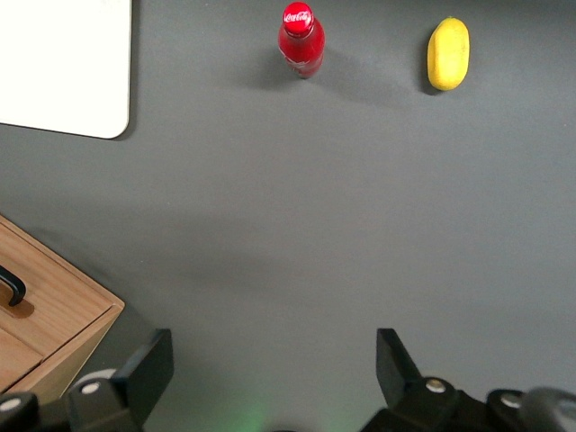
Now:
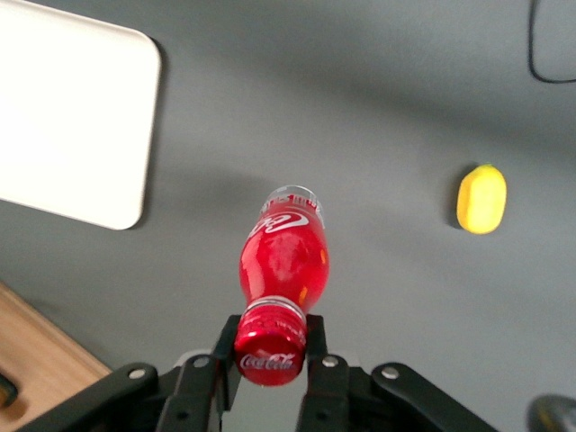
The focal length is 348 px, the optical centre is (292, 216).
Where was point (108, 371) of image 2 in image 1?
[111, 294]
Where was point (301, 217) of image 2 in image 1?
moved
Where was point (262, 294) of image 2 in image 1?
moved
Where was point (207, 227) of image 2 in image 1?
[193, 126]
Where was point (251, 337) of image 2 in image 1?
moved
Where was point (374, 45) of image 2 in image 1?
out of view
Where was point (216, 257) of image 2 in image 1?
[205, 157]
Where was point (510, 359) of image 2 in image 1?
[504, 227]
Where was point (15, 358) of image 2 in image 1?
[18, 271]
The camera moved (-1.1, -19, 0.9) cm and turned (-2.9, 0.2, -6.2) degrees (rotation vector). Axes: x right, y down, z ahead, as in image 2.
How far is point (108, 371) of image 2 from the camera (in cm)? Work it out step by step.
Match in image 1: (111, 294)
Lens distortion: small
Without the rotation = (111, 294) rotated by (2.9, -0.2, 6.2) degrees = (105, 256)
Parallax in y = 256 − 371 = -115 px
Pixels from centre = 256 − 216 = 40 px
Depth = (focal length × move down − pixels from centre × move ahead) ÷ parallax = (348 × (-19) − 40 × 0.9) ÷ (-115) = (-6612 − 36) ÷ (-115) = -6648 ÷ (-115) = 57.8 cm
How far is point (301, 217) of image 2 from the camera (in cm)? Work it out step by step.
Match in image 1: it moved, so can't triangulate
Depth ≈ 19.4 cm
